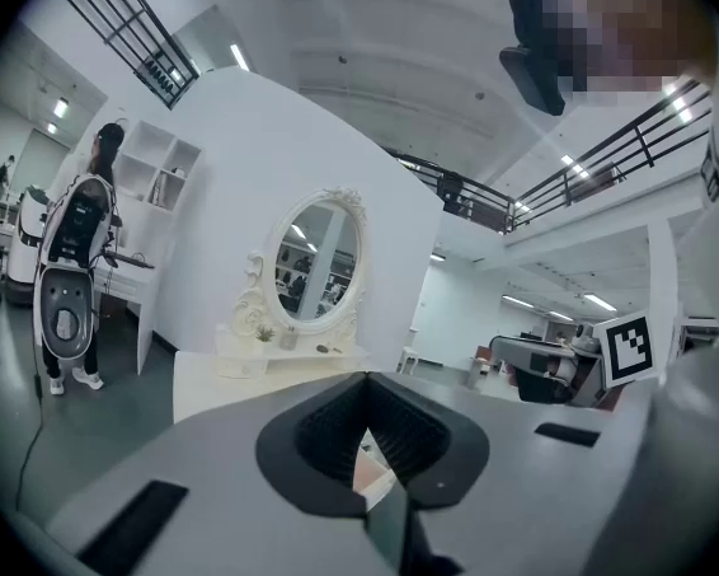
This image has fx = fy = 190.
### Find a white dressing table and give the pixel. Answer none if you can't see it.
261,365

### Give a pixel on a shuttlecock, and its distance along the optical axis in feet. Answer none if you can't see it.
none

